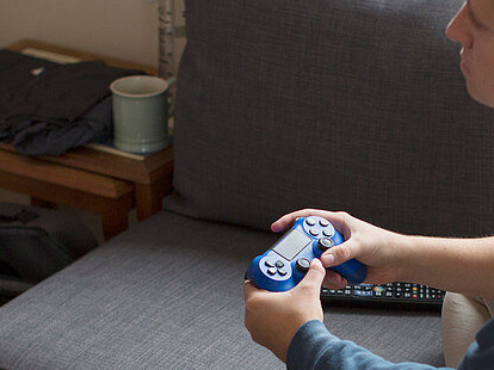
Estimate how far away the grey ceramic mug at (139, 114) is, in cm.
213.1
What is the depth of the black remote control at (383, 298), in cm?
181.0
